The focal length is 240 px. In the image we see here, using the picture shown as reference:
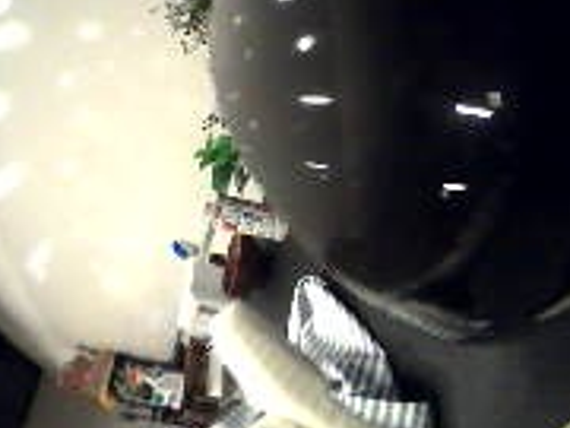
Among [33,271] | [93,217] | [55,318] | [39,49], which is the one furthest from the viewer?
[55,318]

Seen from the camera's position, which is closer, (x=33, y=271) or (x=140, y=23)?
(x=140, y=23)

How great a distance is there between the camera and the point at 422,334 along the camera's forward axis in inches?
8.32

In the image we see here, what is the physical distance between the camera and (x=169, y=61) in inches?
22.76

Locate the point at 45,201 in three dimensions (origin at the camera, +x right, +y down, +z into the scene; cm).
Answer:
(-105.1, 0.8, 74.7)

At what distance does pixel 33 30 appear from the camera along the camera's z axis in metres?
0.387

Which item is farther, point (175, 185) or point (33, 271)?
point (33, 271)

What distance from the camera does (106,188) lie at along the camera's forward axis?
76.5 centimetres

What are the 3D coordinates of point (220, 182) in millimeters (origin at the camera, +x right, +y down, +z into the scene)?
(-146, -69, 528)

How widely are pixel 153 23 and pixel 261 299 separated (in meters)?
0.889

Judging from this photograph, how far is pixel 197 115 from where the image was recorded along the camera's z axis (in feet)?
2.246

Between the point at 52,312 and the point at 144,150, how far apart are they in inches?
72.49

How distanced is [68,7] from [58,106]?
37.8 cm

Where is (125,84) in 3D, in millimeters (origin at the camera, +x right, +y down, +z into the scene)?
(-506, -401, 576)

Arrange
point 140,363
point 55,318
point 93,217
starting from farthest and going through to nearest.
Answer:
point 140,363, point 55,318, point 93,217

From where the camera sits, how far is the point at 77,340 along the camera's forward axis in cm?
165.1

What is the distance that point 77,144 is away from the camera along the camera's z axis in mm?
643

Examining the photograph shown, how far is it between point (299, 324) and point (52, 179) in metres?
1.063

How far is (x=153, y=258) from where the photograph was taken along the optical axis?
101.6 cm

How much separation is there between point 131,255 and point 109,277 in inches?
10.98

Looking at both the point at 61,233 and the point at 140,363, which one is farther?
the point at 140,363

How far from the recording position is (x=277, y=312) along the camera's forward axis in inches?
20.78

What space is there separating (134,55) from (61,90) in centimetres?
32.6
